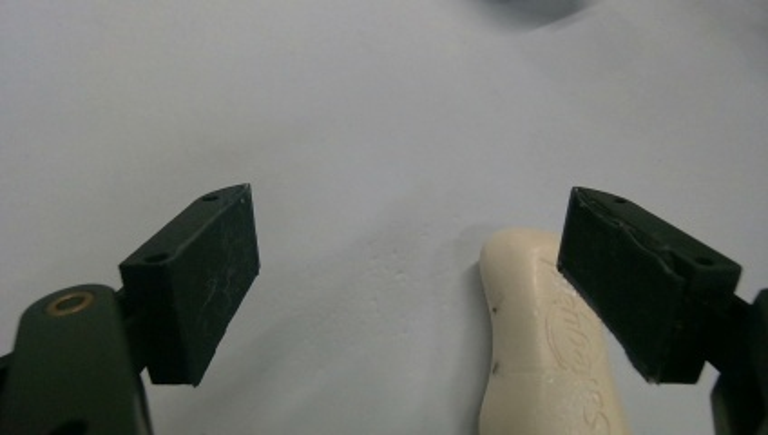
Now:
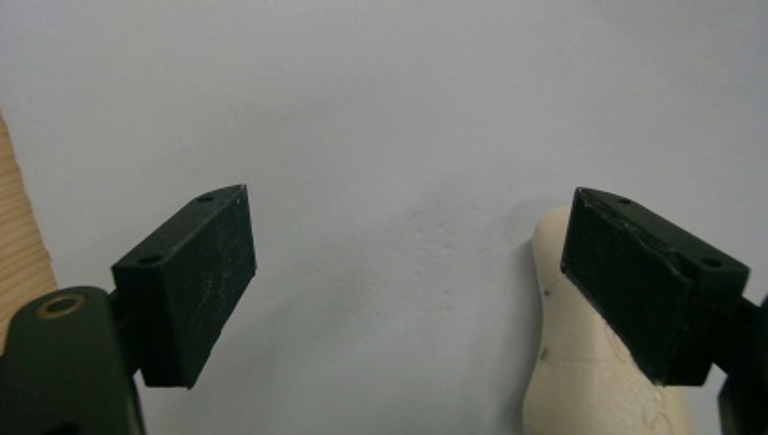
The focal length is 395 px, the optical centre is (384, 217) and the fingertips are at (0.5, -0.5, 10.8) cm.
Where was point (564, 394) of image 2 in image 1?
[515, 403]
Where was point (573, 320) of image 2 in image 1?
[520, 333]
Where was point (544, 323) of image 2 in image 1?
[494, 338]
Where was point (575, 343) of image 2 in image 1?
[522, 354]
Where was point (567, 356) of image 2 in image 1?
[516, 367]
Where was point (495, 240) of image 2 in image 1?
[445, 263]
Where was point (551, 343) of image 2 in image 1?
[501, 356]
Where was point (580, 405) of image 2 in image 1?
[530, 412]
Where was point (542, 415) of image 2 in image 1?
[497, 426]
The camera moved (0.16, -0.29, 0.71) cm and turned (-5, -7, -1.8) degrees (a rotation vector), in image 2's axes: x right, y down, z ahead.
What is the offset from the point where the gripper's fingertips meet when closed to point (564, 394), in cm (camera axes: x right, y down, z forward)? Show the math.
Same point in image 1: (515, 403)
Lens distortion: small
With the camera's turn undone = (515, 403) rotated by (5, 7, 1.8) degrees = (559, 375)
Shift in y = 375 − 394 = -19 px
Pixels from centre = 375 − 217 = 158 px
Depth = (focal length × move down − pixels from centre × move ahead) ÷ shift = (395 × (-0.29) − 158 × 0.71) ÷ (-19) = (-114.55 − 112.18) ÷ (-19) = -226.73 ÷ (-19) = 11.9 cm
Right of the camera = (x − centre x) × depth ÷ focal length = (564 − 384) × 11.9 ÷ 395 = 5.4 cm
Down from the camera = (y − centre y) × depth ÷ focal length = (394 − 217) × 11.9 ÷ 395 = 5.3 cm
Offset = (right, down, depth) − fingertips = (5.4, 5.3, 11.9) − (0.5, -0.5, 10.8) = (4.9, 5.8, 1.1) cm
Would the fingertips close on that exact spot? no
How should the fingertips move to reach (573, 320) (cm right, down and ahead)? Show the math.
Same point in image 1: (520, 333)
Lens distortion: small
With the camera's turn undone = (520, 333) rotated by (5, 7, 1.8) degrees = (569, 306)
Shift in y = 306 − 320 = -14 px
Pixels from centre = 306 − 217 = 89 px
Depth = (focal length × move down − pixels from centre × move ahead) ÷ shift = (395 × (-0.29) − 89 × 0.71) ÷ (-14) = (-114.55 − 63.19) ÷ (-14) = -177.74 ÷ (-14) = 12.7 cm
Right of the camera = (x − centre x) × depth ÷ focal length = (573 − 384) × 12.7 ÷ 395 = 6.1 cm
Down from the camera = (y − centre y) × depth ÷ focal length = (320 − 217) × 12.7 ÷ 395 = 3.3 cm
Offset = (right, down, depth) − fingertips = (6.1, 3.3, 12.7) − (0.5, -0.5, 10.8) = (5.6, 3.8, 1.9) cm
Would the fingertips close on that exact spot? no
